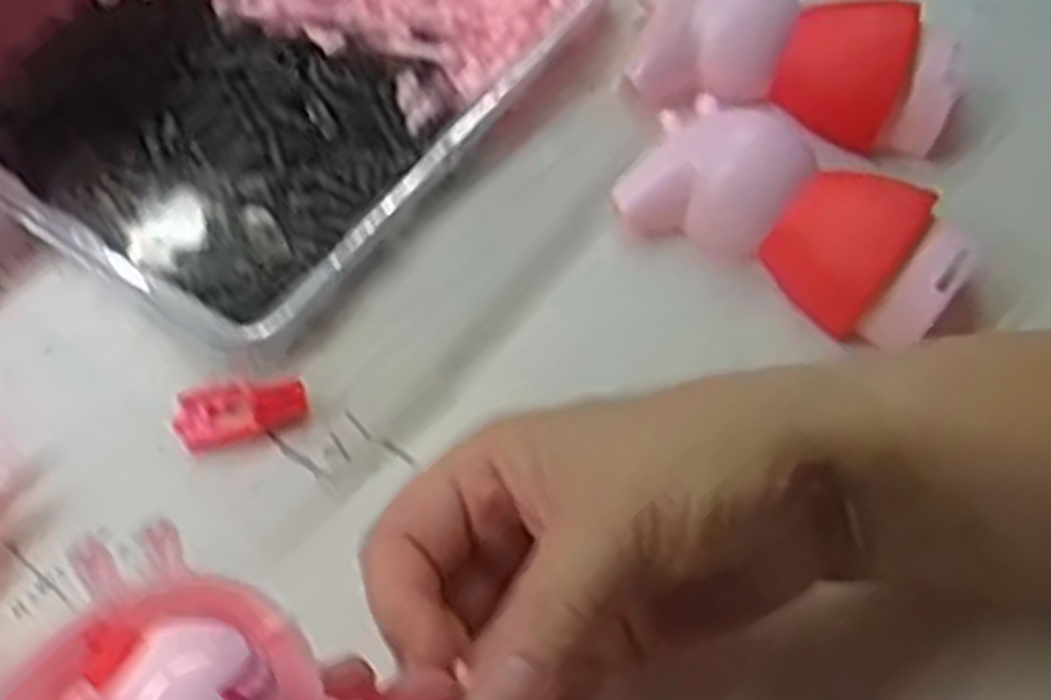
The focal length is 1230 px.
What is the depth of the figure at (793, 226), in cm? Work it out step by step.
Endpoints: (654, 145), (953, 303)
True size ~ 10.5 cm
Size in pixels = sqrt((953 - 654)**2 + (303 - 145)**2) = 338 px
Distance = focal length * true size / size in pixels = 1230 * 10.5 / 338 = 38.2 cm
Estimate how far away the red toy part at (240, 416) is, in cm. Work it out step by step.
Endpoints: (172, 428), (308, 394)
True size ~ 4.1 cm
Size in pixels = sqrt((308 - 172)**2 + (428 - 394)**2) = 140 px
Distance = focal length * true size / size in pixels = 1230 * 4.1 / 140 = 36.0 cm
